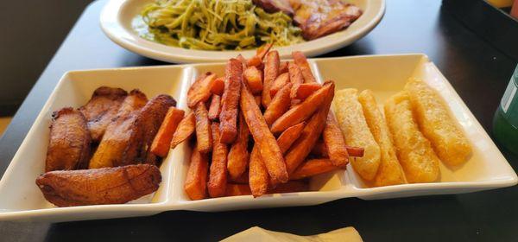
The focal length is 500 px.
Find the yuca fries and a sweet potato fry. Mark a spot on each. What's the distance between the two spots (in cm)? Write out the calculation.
Yuca fries: pixel (383, 141), depth ~ 41.1 cm
Sweet potato fry: pixel (263, 137), depth ~ 36.6 cm
Difference across the image ~ 9.9 cm
Depth difference = 41.1 - 36.6 = 4.5 cm
Total distance = sqrt(difference across the image**2 + depth difference**2) = sqrt(9.9**2 + 4.5**2) = 10.9 cm
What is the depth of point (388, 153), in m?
0.398
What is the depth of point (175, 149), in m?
0.401
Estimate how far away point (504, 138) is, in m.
0.439
